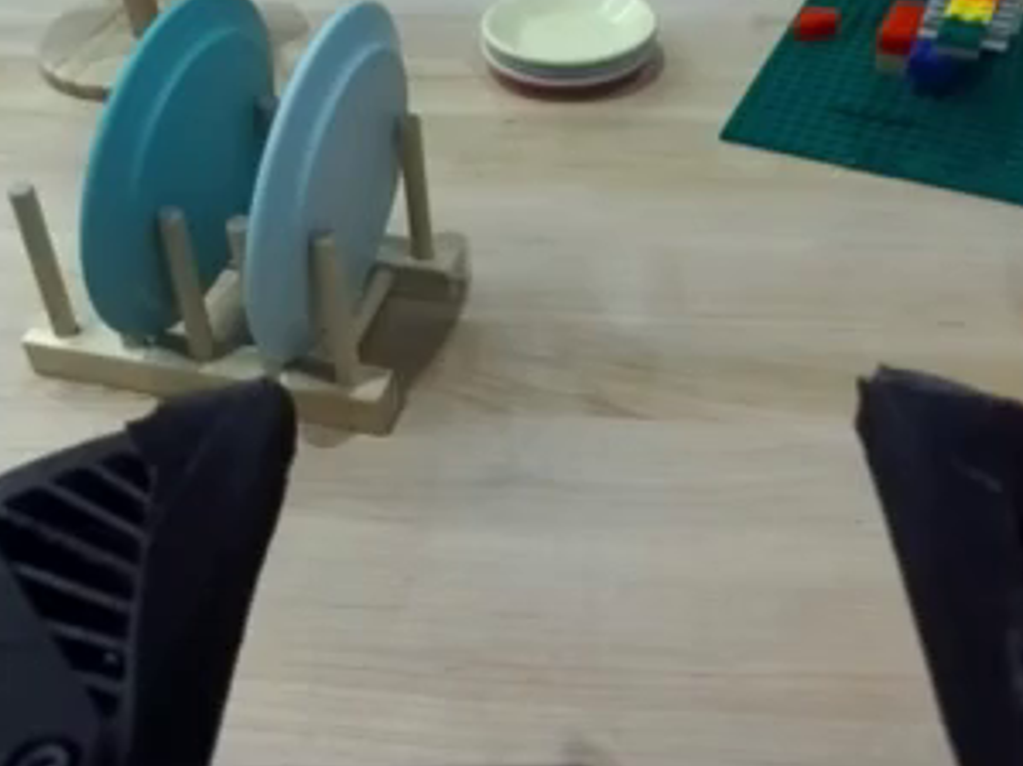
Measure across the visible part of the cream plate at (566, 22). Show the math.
Physical size: about 7.7 cm
Edges: (484, 27), (655, 27)
Size in pixels = 655 - 484 = 171 px
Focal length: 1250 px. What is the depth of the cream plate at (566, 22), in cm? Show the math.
Distance = focal length * physical size / size in pixels = 1250 * 7.7 / 171 = 56.3 cm
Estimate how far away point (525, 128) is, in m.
0.533
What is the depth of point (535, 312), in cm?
44.0
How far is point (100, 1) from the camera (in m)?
0.616
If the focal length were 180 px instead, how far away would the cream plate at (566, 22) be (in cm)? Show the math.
Distance = focal length * physical size / size in pixels = 180 * 7.7 / 171 = 8.1 cm
